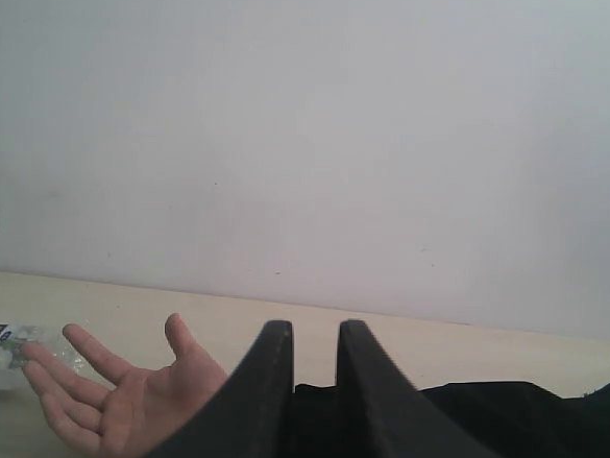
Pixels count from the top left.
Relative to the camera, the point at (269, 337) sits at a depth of 10.5 centimeters.
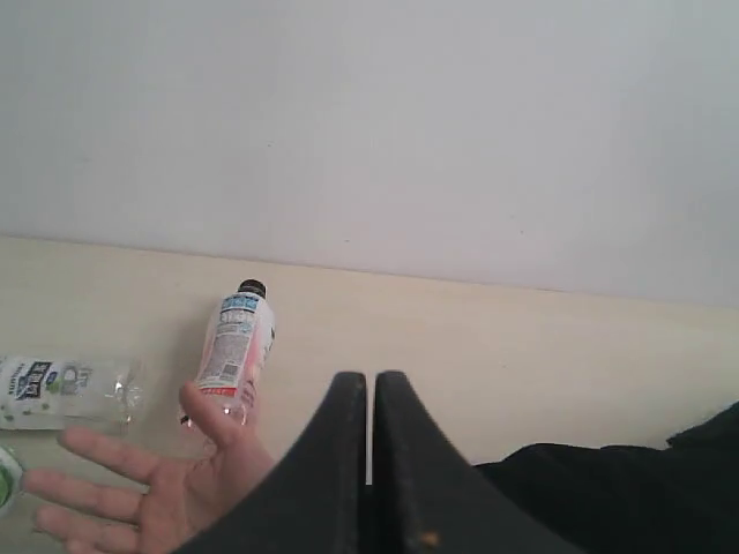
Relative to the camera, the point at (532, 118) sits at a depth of 60.2 centimeters.
